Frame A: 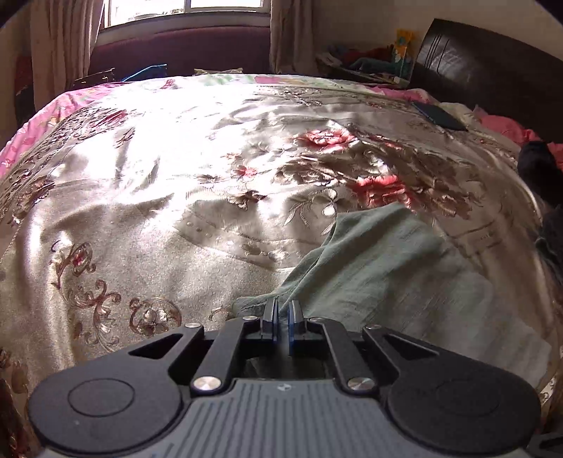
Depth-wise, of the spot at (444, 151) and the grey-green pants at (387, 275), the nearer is the grey-green pants at (387, 275).
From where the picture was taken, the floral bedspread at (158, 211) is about 235mm away.
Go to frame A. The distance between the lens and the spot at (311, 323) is 107mm.
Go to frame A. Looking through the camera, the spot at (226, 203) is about 268mm away.
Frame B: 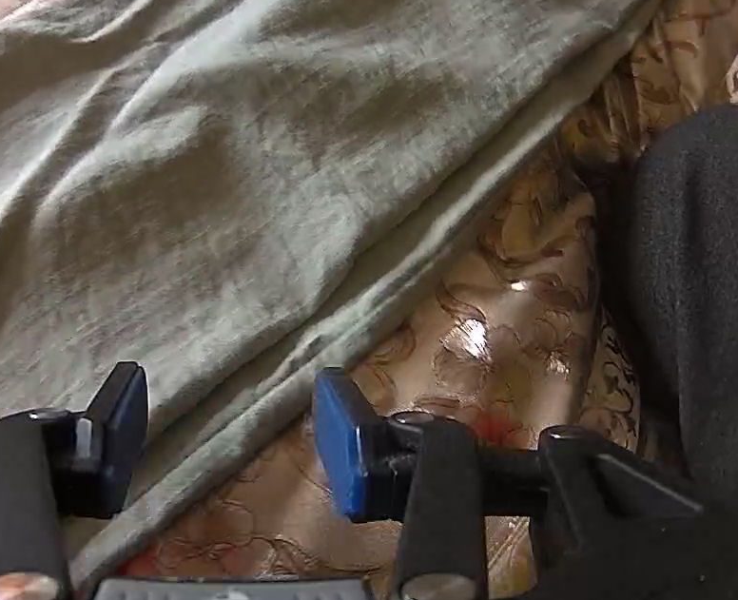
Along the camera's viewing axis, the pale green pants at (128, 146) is 221mm out.
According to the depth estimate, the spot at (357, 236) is 222mm from the camera.
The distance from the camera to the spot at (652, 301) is 242mm.
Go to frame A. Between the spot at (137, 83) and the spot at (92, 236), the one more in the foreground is the spot at (92, 236).
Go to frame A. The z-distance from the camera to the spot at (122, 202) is 232mm.
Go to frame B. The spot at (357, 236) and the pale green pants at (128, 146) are 81mm apart.
